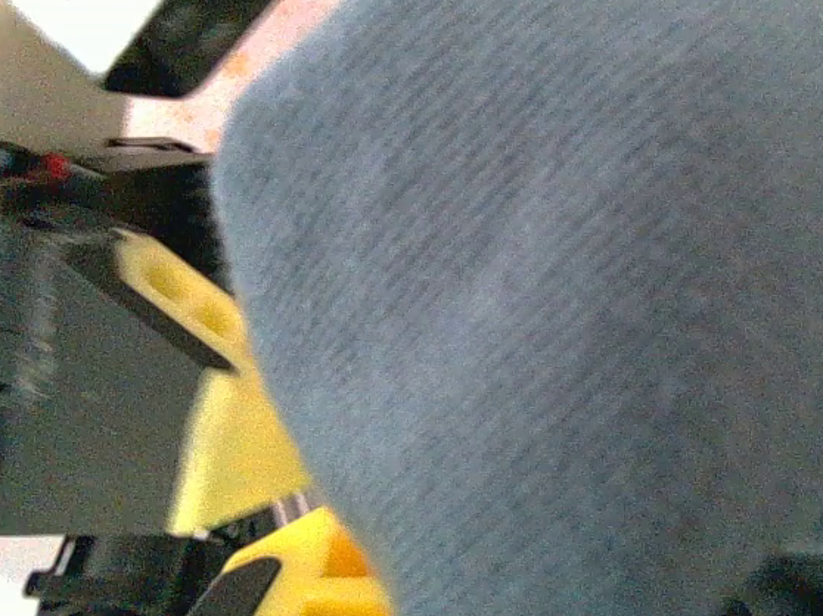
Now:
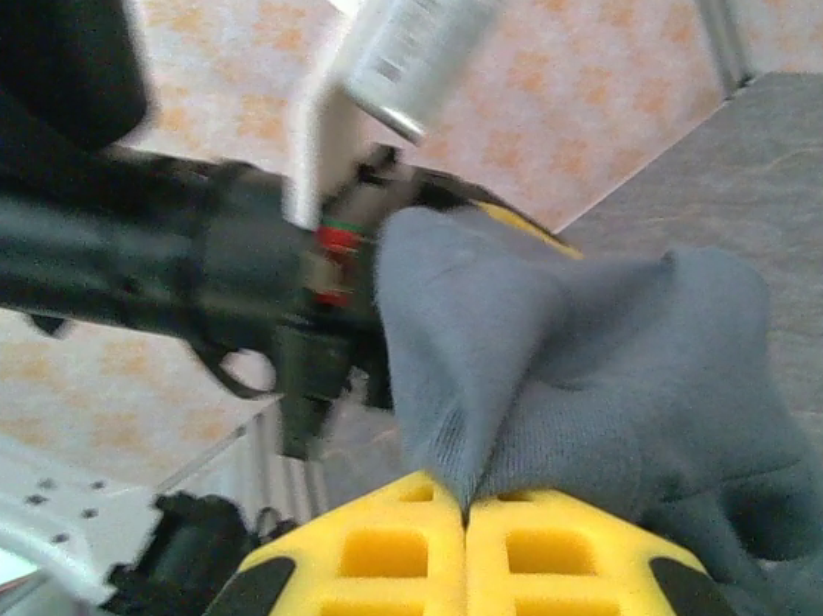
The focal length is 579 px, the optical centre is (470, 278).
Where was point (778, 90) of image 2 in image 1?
out of view
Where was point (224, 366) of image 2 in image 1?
moved
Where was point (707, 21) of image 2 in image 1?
out of view
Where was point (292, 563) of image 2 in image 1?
on the gripper
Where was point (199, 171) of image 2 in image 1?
moved
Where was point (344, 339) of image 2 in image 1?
moved
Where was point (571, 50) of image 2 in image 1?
out of view
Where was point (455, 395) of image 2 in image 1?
moved
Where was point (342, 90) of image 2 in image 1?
moved
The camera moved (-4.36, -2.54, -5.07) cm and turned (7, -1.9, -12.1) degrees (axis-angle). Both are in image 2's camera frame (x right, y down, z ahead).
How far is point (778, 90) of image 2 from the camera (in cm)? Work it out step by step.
In image 1: out of view, so can't triangulate
Depth by eye ≈ 67.1 cm
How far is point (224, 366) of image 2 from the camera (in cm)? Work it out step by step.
In image 1: it moved, so can't triangulate
Depth by eye ≈ 18.3 cm
